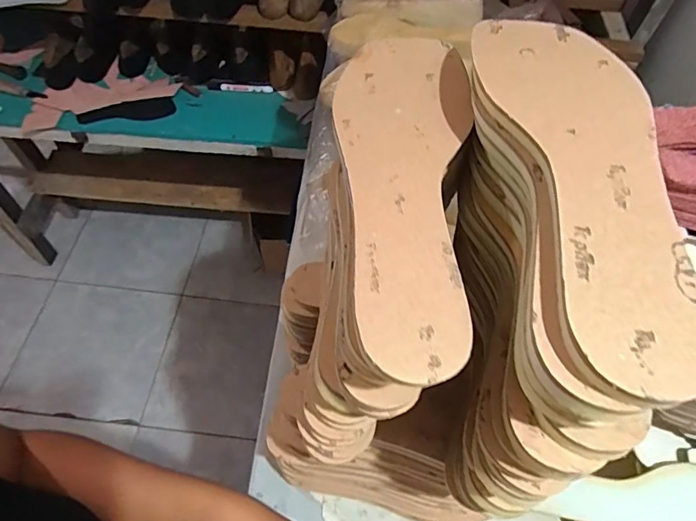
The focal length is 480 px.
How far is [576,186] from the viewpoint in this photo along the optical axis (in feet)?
0.700

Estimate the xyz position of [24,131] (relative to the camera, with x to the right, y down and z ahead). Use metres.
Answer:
(-0.713, -0.285, 1.055)

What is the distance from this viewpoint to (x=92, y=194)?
148.5 centimetres

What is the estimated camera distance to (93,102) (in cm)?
112.5

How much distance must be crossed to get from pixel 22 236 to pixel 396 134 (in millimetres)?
1566

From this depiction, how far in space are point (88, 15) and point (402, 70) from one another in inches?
37.77

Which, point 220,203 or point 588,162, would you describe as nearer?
point 588,162

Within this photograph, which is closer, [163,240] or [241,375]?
[241,375]

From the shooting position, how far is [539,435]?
21.9cm

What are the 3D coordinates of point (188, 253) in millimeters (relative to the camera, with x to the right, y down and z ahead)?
(-532, -25, 1600)

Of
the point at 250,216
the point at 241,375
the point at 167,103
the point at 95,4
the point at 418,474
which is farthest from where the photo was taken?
the point at 250,216

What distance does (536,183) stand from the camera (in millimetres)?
232

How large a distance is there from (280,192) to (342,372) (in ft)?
3.896

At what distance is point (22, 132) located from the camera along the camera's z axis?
3.467 ft

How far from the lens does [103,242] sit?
1621 millimetres

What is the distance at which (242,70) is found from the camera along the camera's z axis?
1.156 metres

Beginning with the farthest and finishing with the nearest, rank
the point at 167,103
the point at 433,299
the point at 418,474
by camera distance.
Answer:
the point at 167,103, the point at 418,474, the point at 433,299

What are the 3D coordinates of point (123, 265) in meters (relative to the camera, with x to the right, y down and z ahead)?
(-0.739, 0.018, 1.579)

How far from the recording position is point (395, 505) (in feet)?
1.628

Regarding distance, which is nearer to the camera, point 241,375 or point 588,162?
point 588,162

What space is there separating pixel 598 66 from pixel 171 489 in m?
0.371

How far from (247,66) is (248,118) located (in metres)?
0.162

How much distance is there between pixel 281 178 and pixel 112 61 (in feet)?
1.627
